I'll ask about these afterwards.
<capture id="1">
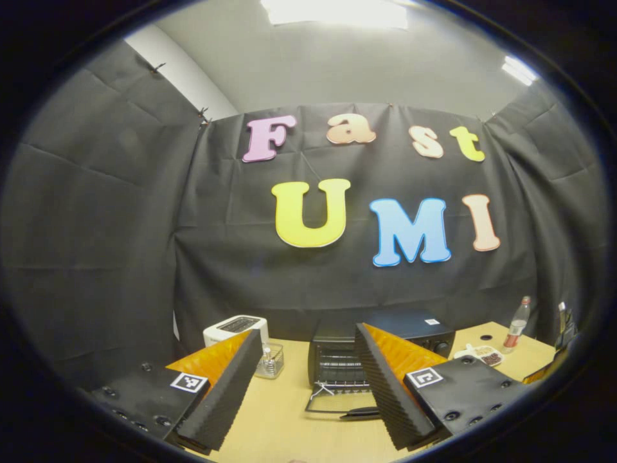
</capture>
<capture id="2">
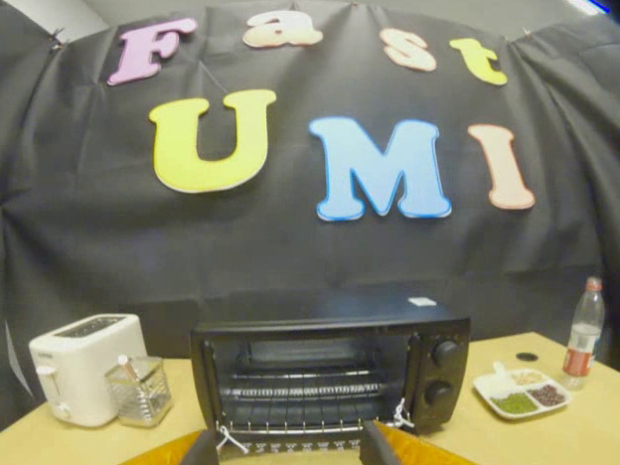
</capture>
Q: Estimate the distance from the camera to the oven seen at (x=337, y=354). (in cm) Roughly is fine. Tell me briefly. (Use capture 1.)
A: About 50 cm.
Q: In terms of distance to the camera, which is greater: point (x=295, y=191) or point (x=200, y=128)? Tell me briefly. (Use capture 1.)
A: Point (x=200, y=128), it's more distant.
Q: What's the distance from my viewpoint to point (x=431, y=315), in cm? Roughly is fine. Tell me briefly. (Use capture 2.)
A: Point (x=431, y=315) sits about 38 cm away.
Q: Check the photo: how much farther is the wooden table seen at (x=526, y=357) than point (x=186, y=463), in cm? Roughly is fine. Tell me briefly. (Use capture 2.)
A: My estimate is 49 cm.
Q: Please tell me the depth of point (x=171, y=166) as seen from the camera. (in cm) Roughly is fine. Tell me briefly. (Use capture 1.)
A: Around 87 cm.
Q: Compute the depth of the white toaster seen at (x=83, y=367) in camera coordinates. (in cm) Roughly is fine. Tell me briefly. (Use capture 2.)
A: The depth is 36 cm.
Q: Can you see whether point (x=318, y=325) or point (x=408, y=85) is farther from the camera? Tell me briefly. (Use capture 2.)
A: Point (x=408, y=85) is further.
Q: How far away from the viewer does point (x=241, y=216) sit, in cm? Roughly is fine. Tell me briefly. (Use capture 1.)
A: 93 cm or so.
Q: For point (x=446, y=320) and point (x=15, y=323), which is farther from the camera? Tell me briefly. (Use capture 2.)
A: Point (x=15, y=323) lies farther out.
